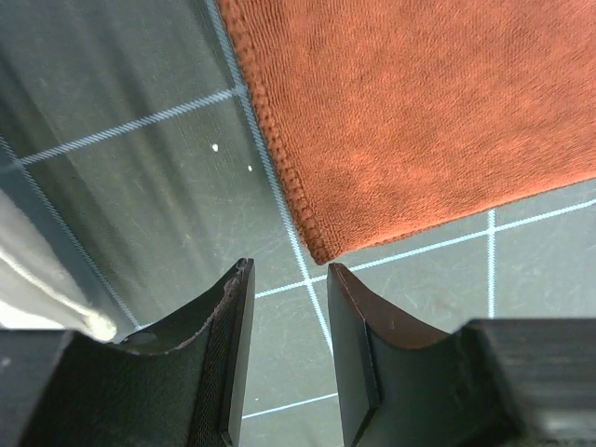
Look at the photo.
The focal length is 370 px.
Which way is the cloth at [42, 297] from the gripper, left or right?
The answer is left.
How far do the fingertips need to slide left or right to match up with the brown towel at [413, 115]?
It's 0.050 m to the right.
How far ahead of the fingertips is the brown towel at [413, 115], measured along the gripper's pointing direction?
The brown towel at [413, 115]: 0.046 m.
